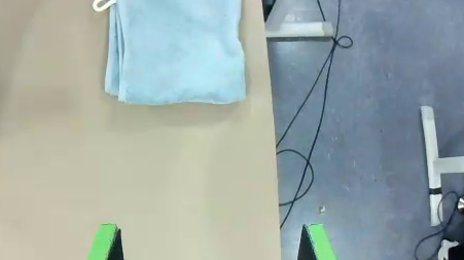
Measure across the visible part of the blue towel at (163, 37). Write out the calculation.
Actual size ≈ 16.6 cm
Edges: (110, 40), (238, 35)
Size in pixels = √((238 - 110)² + (40 - 35)²) = 128 px
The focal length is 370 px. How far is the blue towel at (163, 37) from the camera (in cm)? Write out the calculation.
Distance = focal length × actual size / size in pixels = 370 × 16.6 / 128 = 48.0 cm
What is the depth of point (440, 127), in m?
1.40
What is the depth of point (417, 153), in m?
1.38
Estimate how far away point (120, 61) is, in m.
0.45
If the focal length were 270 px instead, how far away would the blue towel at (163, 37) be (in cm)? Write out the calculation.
Distance = focal length × actual size / size in pixels = 270 × 16.6 / 128 = 35.0 cm
